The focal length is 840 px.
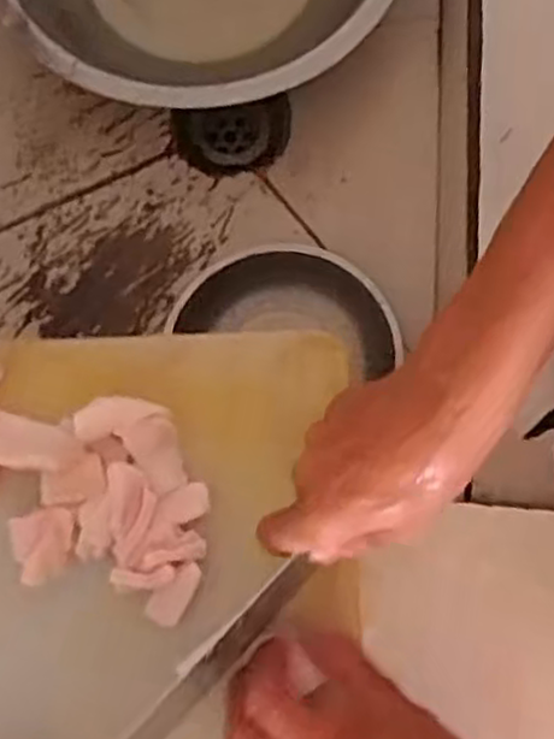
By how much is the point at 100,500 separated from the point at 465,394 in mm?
234

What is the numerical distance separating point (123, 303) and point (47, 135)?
186mm

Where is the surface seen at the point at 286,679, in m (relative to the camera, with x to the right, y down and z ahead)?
(0.006, 0.155, 0.476)

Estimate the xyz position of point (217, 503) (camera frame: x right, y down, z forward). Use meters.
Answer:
(-0.033, 0.073, 0.512)

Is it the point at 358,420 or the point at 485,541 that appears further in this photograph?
the point at 485,541

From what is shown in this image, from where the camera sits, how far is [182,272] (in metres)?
0.723

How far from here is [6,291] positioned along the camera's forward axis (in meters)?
0.725

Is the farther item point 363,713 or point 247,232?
point 247,232

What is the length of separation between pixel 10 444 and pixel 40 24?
0.380 metres

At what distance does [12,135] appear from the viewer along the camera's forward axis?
2.507 ft

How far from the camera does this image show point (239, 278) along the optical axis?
2.287ft

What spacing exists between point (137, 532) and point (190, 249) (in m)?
0.298

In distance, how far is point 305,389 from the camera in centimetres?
55.0

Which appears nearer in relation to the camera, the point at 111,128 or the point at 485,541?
the point at 485,541

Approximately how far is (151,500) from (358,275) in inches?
10.95

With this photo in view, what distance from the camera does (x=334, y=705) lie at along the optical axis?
45.3 centimetres

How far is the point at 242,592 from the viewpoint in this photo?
0.497 m

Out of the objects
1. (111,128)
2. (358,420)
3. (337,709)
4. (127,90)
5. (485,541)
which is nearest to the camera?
(358,420)

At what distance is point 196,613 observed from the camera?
500 mm

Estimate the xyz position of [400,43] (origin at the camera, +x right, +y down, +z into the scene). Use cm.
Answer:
(12.0, -31.9, 77.8)

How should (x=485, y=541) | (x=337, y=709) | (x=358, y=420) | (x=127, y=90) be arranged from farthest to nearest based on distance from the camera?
(x=127, y=90)
(x=485, y=541)
(x=337, y=709)
(x=358, y=420)

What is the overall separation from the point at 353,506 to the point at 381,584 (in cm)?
16.4

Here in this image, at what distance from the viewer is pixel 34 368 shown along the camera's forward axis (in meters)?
0.550
